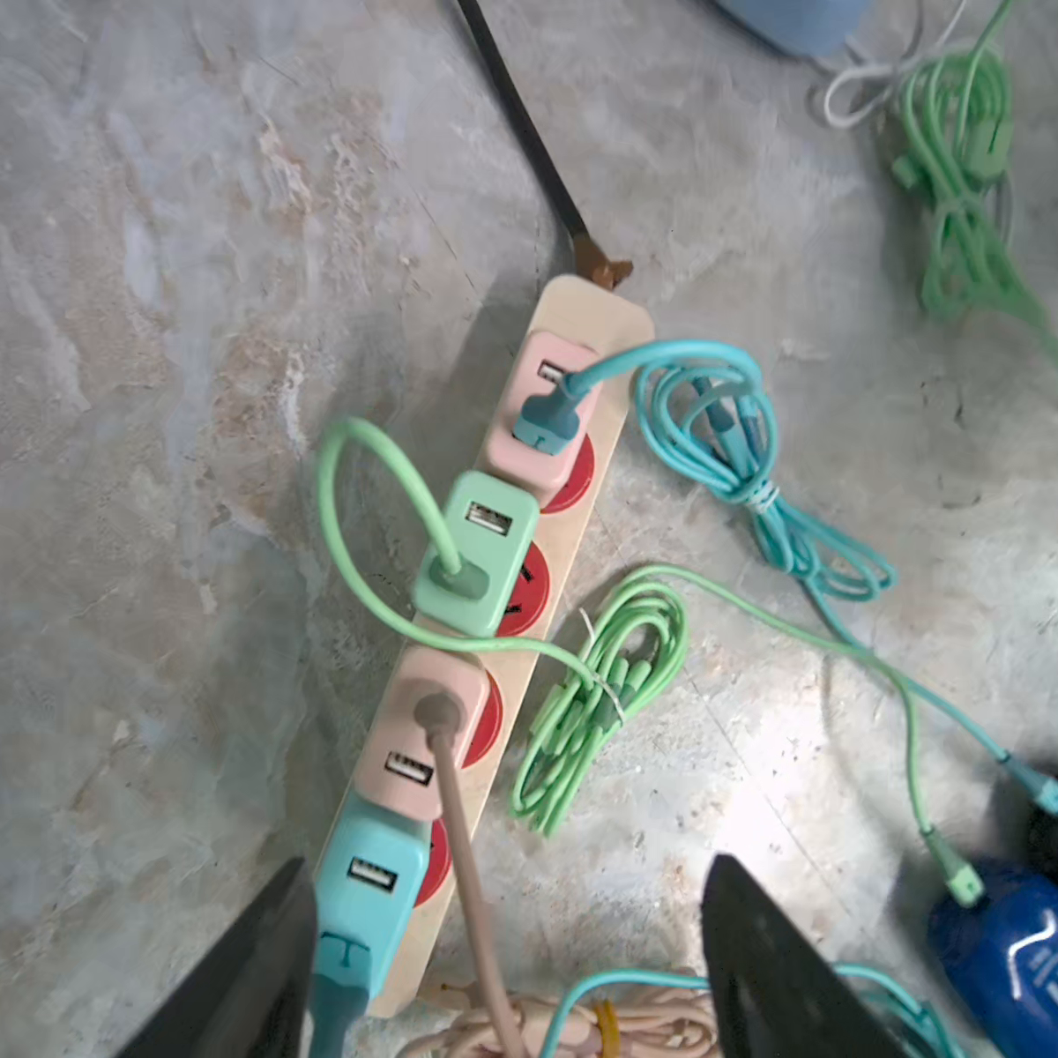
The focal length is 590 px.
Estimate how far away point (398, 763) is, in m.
0.16
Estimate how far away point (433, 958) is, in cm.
22.2
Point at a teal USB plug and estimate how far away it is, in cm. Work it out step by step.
Location: (488, 512)
Opposite edges: (448, 626), (504, 482)
Apparent span = √((504 − 448)² + (626 − 482)²) = 155 px
True span ≈ 4.0 cm
Distance = focal length × true span / apparent span = 590 × 4.0 / 155 = 15.2 cm
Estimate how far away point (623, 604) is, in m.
0.24
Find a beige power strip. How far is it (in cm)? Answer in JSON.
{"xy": [582, 314], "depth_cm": 22.3}
